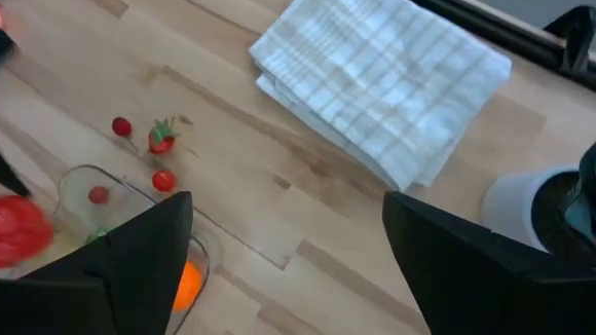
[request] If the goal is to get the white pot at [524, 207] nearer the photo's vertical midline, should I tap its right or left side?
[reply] Right.
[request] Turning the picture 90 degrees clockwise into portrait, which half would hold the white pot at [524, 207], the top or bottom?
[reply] Bottom.
